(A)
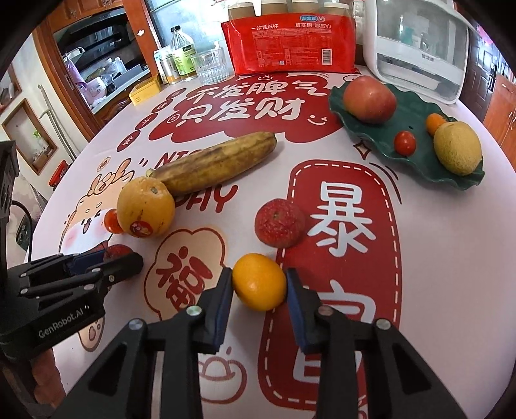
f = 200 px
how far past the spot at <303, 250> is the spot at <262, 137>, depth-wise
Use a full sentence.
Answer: From the viewpoint, the spot at <262, 137> is farther than the spot at <303, 250> by approximately 3.5 centimeters.
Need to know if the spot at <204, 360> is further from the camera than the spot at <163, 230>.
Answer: Nope
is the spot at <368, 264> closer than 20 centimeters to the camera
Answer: Yep
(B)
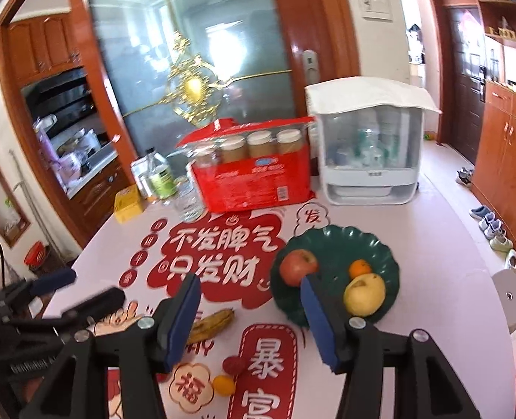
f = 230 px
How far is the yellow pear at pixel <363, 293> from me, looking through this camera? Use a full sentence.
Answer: The camera is separated from the yellow pear at pixel <363, 293> by 29.8 centimeters.
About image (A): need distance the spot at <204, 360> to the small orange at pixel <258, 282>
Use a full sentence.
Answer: The straight-line distance between the spot at <204, 360> and the small orange at pixel <258, 282> is 7.3 centimeters.
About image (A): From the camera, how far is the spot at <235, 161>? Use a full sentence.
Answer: The spot at <235, 161> appears at a camera distance of 16.8 centimeters.
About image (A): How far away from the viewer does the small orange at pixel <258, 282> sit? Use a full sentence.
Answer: The small orange at pixel <258, 282> has a depth from the camera of 10.4 centimeters.
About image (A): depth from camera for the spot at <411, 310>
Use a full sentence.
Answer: Seen from the camera, the spot at <411, 310> lies at a depth of 9.8 centimeters.
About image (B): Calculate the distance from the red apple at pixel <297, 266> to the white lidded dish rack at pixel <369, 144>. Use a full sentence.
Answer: The red apple at pixel <297, 266> and the white lidded dish rack at pixel <369, 144> are 31.4 centimeters apart.
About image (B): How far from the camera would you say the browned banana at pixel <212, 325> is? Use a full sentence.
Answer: Seen from the camera, the browned banana at pixel <212, 325> lies at a depth of 33.8 centimeters.
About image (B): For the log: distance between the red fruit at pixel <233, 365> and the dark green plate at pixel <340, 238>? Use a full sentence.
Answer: Measured in 3D, the distance from the red fruit at pixel <233, 365> to the dark green plate at pixel <340, 238> is 31.9 centimeters.
